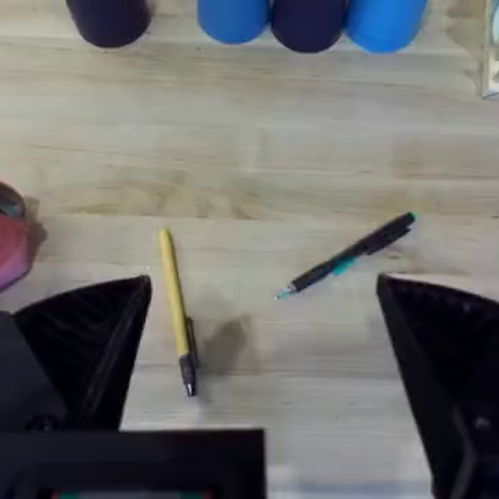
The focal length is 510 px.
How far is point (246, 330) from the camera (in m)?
0.435
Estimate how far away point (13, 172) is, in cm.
46.6
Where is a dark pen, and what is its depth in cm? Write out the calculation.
Pixel: (384, 236)
Endpoints: (279, 299), (415, 217)
Size in pixels = √((415 − 279)² + (299 − 217)²) = 159 px
Physical size ≈ 14.2 cm
Distance from the camera = focal length × physical size ÷ size in pixels = 510 × 14.2 ÷ 159 = 45.5 cm
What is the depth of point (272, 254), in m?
0.453
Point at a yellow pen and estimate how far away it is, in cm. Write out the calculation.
Pixel: (182, 325)
Endpoints: (166, 229), (193, 395)
Size in pixels = √((193 − 166)² + (395 − 229)²) = 168 px
Physical size ≈ 14.3 cm
Distance from the camera = focal length × physical size ÷ size in pixels = 510 × 14.3 ÷ 168 = 43.4 cm
